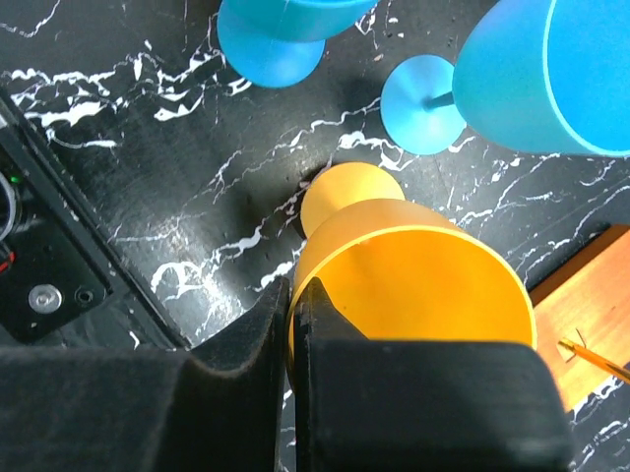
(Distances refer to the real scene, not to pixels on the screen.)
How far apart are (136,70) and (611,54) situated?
26.9cm

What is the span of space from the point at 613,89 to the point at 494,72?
6.9 centimetres

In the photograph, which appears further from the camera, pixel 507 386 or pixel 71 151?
pixel 71 151

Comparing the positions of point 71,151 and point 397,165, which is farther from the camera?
point 397,165

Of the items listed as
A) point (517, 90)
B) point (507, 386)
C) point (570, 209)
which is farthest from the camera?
point (570, 209)

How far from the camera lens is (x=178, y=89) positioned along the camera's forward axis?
0.853ft

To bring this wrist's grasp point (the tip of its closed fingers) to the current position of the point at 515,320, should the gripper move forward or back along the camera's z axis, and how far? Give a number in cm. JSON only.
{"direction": "back", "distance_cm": 2.3}

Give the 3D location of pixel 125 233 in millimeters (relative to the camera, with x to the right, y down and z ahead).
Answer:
(-133, -4, 270)

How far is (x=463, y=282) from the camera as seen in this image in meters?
0.147

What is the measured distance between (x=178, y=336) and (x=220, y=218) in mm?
96

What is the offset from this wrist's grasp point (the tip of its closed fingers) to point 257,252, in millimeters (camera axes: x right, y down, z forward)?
(-36, -7, 143)

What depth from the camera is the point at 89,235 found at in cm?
26.7

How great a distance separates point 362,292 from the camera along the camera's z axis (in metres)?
0.188

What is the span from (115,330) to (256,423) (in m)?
0.263

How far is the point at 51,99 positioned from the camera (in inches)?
9.66

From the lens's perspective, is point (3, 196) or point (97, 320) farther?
point (97, 320)

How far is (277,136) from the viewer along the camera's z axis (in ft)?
0.918

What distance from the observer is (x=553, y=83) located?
0.207 m

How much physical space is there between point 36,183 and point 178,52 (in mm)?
128

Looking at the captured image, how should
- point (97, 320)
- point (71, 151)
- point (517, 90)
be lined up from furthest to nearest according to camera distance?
1. point (97, 320)
2. point (71, 151)
3. point (517, 90)

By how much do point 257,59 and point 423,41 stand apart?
127 millimetres

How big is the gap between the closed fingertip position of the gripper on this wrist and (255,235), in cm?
14.7

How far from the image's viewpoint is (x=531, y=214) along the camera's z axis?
0.338m

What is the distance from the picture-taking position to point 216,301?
293 millimetres

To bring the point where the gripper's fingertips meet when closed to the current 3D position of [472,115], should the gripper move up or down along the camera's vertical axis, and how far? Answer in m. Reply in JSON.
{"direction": "up", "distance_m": 0.080}

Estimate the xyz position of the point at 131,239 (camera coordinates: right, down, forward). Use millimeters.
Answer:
(-130, 0, 272)

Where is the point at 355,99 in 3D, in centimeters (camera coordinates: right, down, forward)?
(3.0, -10.4, 28.7)
